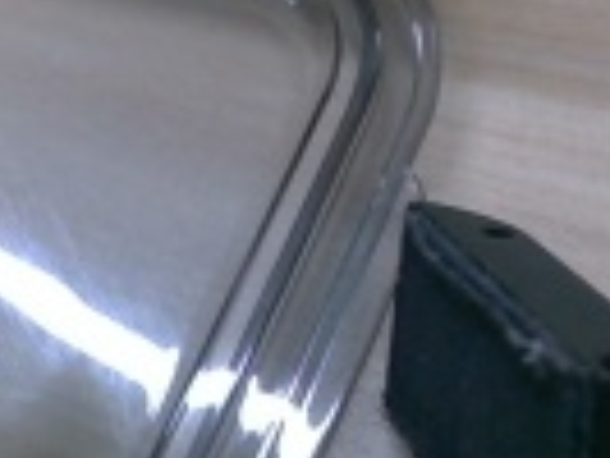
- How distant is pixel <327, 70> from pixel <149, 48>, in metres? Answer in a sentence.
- Measured in 3D, the distance from pixel <149, 48> to pixel <327, 70> is 0.025 metres.
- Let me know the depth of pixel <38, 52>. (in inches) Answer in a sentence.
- In camera coordinates, pixel <38, 52> has a depth of 5.6 inches.
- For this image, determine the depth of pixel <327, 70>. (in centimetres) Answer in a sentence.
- From the viewpoint of this photo, pixel <327, 70> is 13.5 centimetres away.
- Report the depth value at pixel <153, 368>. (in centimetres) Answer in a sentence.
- In camera coordinates, pixel <153, 368> has a depth of 11.8 centimetres.
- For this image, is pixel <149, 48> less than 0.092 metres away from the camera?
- no
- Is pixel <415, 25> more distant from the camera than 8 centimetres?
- yes
